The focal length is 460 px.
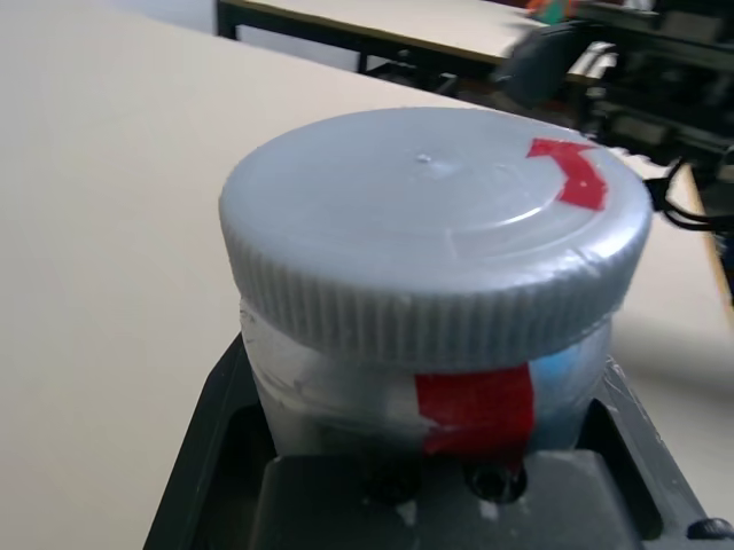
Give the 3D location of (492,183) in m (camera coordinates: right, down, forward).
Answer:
(0.017, -0.013, 0.066)

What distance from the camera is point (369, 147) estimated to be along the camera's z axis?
75mm

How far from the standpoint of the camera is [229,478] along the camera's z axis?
0.075 m

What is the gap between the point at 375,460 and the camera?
6.4 cm

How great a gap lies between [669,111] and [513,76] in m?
0.081

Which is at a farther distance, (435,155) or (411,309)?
(435,155)

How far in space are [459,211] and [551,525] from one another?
0.040 meters

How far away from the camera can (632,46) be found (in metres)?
0.202

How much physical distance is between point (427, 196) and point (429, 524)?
4.2cm

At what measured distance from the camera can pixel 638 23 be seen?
0.649ft

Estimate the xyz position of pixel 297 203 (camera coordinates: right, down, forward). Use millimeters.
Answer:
(-11, -10, 63)

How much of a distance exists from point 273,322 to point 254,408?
0.027m

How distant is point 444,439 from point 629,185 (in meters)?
0.045

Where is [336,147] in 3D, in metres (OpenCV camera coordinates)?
(-0.006, -0.021, 0.075)

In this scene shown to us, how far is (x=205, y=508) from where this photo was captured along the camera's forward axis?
0.068 meters

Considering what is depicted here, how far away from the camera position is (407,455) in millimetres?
62

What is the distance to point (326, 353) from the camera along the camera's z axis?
0.058m

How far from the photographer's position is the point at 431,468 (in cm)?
6.1

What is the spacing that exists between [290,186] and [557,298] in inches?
1.57
